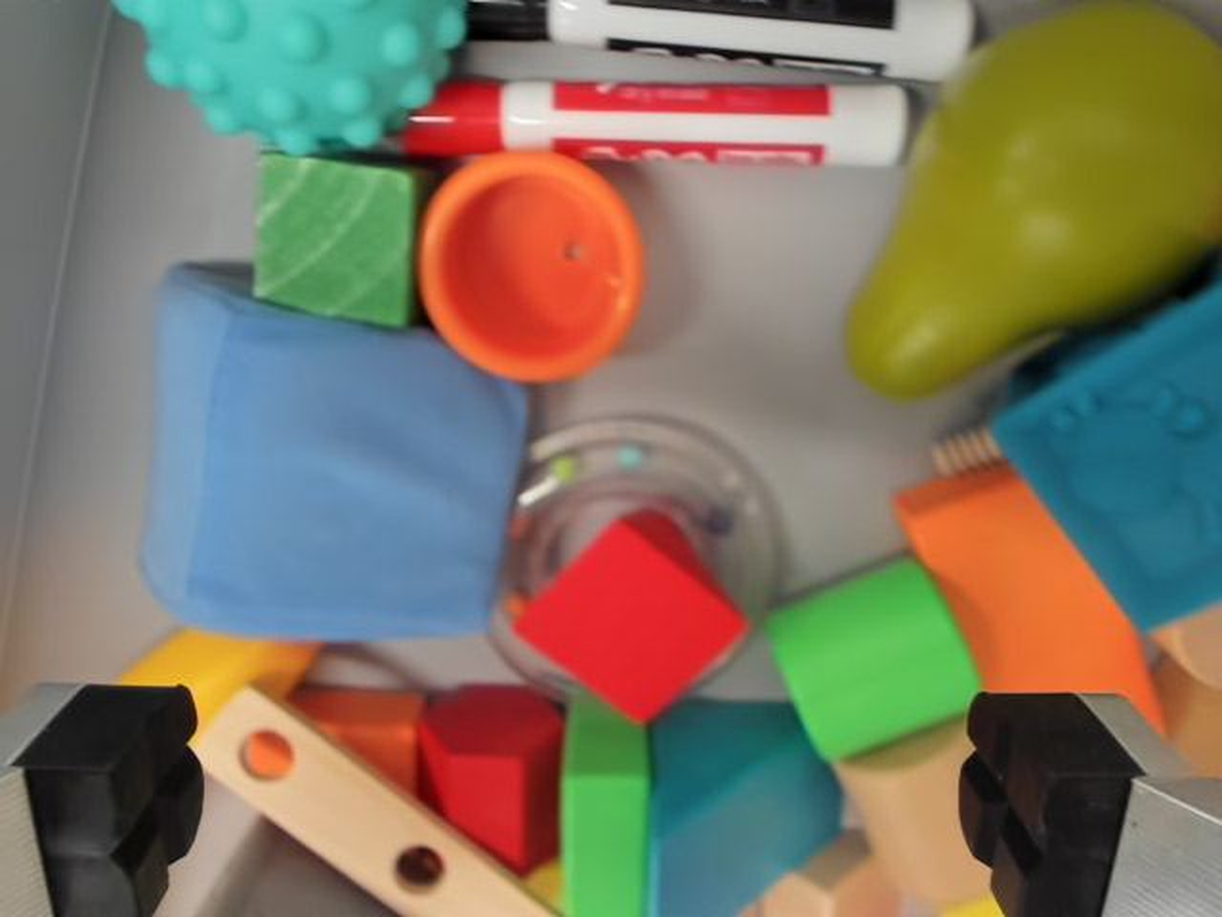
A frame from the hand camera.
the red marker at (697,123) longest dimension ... 11.4 cm
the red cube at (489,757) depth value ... 25.2 cm
